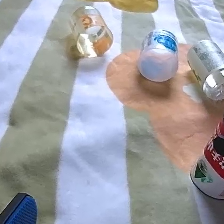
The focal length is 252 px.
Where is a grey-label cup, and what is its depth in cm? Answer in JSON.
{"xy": [212, 67], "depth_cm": 35.7}
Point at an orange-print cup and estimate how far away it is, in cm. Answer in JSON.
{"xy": [90, 37], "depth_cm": 36.8}
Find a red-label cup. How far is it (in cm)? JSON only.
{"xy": [218, 166], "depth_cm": 23.7}
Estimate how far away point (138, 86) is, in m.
0.36
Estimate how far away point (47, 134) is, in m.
0.26
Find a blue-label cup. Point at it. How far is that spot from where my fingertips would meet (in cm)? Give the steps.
Where the fingertips would meet: pixel (142, 194), depth ≈ 13.1 cm
Blue-label cup: pixel (158, 60), depth ≈ 35.4 cm
Forward = object depth - fingertip depth = 35.4 - 13.1 = 22.3 cm
Right of the fingertips ≈ 2.4 cm
Down from the fingertips ≈ -13.3 cm
Total distance = √(forward² + right² + down²) = √(22.3² + 2.4² + (-13.3)²) = 26.1 cm
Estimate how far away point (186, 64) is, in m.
0.43
